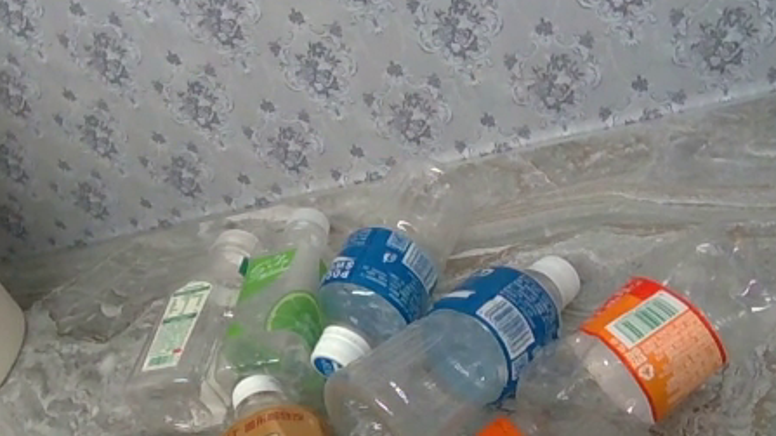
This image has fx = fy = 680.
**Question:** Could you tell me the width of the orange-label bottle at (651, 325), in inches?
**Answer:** Around 2.1 in across.

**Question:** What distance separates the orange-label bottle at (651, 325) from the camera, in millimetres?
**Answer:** Somewhere near 299 mm.

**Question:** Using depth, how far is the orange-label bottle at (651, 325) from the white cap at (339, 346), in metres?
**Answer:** About 0.164 m.

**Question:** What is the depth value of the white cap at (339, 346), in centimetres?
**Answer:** That's 38.5 cm.

